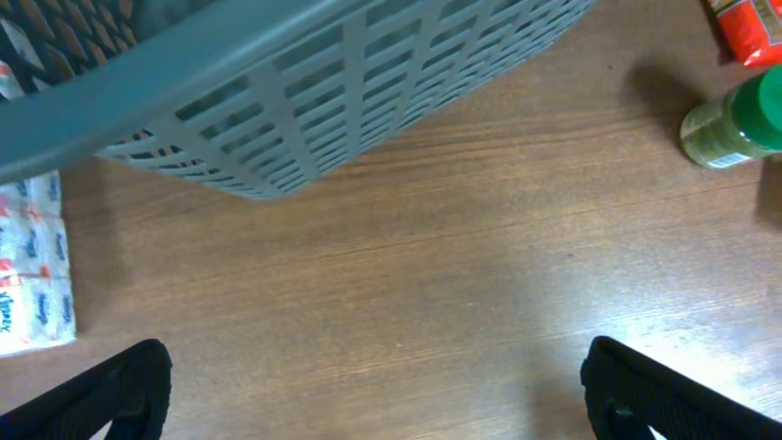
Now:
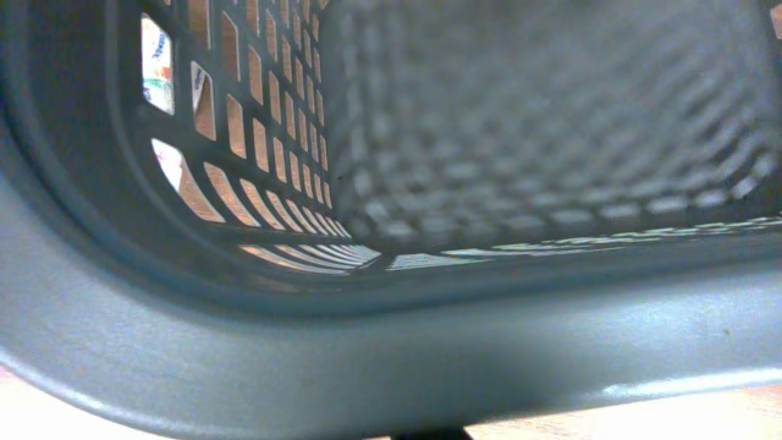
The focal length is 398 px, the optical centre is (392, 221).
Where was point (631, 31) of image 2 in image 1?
out of view
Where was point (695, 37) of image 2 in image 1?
out of view
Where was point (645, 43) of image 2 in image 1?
out of view
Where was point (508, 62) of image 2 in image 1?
out of view
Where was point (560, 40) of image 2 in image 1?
out of view
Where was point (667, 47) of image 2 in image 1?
out of view
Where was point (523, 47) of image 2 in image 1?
out of view
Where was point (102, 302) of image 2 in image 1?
out of view
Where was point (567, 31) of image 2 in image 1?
out of view
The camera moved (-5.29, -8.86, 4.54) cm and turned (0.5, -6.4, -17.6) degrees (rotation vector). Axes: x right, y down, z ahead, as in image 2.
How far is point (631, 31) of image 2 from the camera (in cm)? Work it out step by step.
Match in image 1: out of view, so can't triangulate
Depth ~ 33.3 cm
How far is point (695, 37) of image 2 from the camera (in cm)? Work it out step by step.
Match in image 1: out of view, so can't triangulate
Depth ~ 33.1 cm
